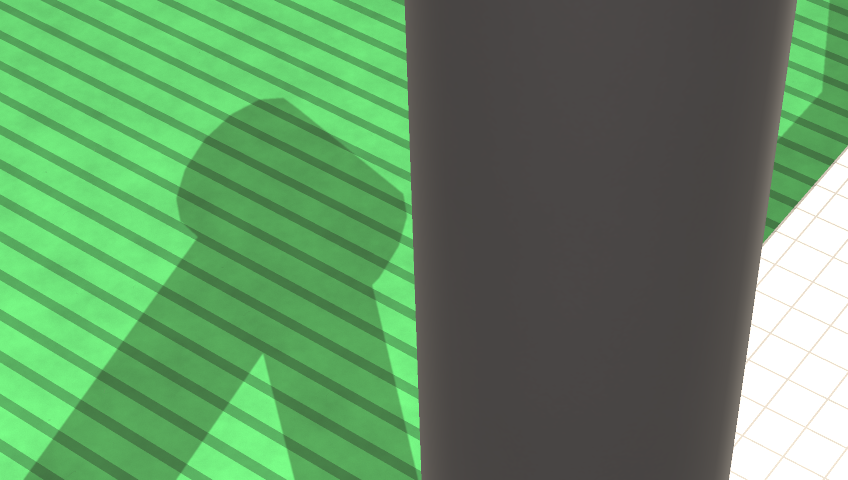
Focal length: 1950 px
At what distance from the camera does pixel [407, 342] appear, in meters? 2.03 m
Q: distance between pixel [770, 377] and pixel [615, 393], in meters? 0.59 m
Nearer to camera: pixel [495, 11], or pixel [182, 272]? pixel [495, 11]
Report the point-to-point distance between pixel [182, 272] and pixel [294, 138]. (in meters) 0.24 m
which one closer to camera, pixel [770, 377] or pixel [615, 393]? pixel [615, 393]
What is the distance between the camera and pixel [294, 138], in meters? 2.26 m
